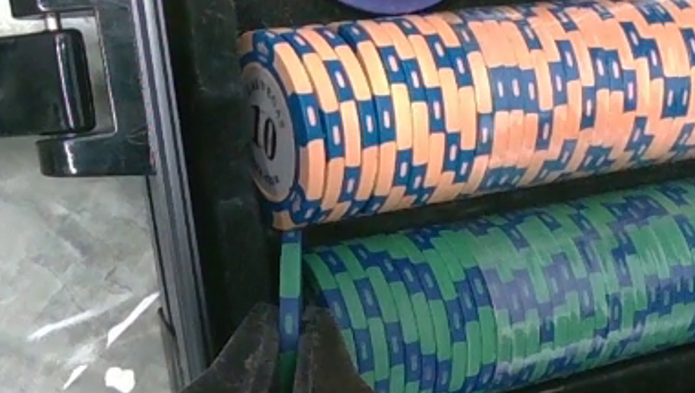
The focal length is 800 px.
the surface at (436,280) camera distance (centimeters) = 15.9
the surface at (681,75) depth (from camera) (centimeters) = 16.7
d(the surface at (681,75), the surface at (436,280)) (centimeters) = 6.7
